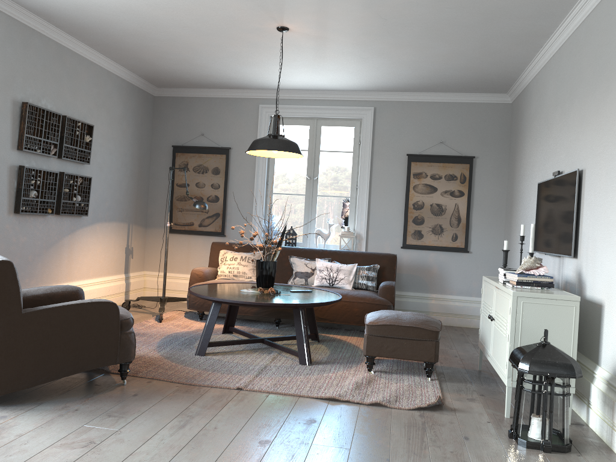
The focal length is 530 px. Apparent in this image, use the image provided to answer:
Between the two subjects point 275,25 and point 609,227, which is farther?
point 275,25

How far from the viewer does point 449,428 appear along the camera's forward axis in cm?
296

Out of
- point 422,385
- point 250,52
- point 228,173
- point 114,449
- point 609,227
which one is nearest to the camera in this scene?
point 114,449

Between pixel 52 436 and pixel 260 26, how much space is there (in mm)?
3455

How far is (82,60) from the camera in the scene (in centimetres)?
540

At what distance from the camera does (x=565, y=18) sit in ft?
13.0

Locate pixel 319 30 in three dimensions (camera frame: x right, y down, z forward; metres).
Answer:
(0.09, -1.68, 4.54)

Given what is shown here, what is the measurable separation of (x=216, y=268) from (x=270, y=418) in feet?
10.9

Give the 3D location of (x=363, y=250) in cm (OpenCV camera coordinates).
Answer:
(67, 28, 647)

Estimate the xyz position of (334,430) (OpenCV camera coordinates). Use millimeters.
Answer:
(142, 1073, 2822)

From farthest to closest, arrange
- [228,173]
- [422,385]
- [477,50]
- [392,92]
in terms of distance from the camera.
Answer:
[228,173] → [392,92] → [477,50] → [422,385]

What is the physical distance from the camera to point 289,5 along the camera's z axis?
405 centimetres

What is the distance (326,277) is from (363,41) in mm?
2371

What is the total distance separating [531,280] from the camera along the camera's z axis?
11.2 ft

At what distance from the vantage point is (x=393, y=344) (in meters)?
3.86

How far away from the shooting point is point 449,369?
4262mm

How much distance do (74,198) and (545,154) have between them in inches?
175

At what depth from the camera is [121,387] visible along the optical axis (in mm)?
3321

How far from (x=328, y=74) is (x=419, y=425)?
4004mm

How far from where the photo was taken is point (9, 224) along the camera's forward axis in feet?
14.9

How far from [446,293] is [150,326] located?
3.40m

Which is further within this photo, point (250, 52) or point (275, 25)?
point (250, 52)

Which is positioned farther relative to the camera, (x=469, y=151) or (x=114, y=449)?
(x=469, y=151)
